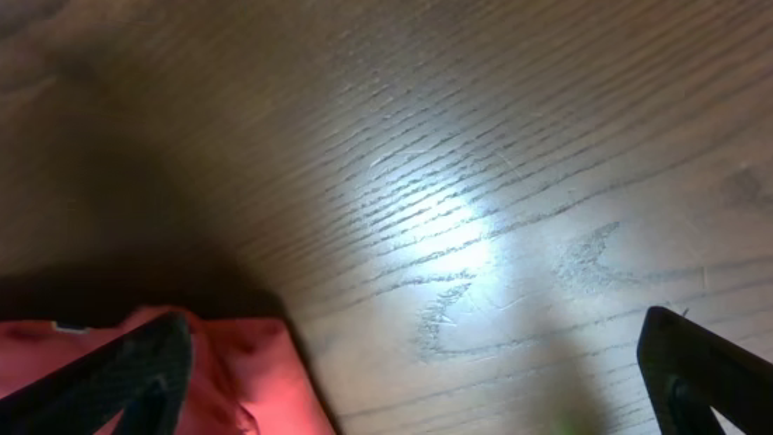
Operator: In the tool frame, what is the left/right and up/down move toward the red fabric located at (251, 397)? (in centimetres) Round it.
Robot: left 9 cm and down 14 cm
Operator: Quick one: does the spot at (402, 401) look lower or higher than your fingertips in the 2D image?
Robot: lower
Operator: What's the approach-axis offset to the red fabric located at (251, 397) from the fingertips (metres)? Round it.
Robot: 0.10 m
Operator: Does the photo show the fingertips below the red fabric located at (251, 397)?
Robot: no
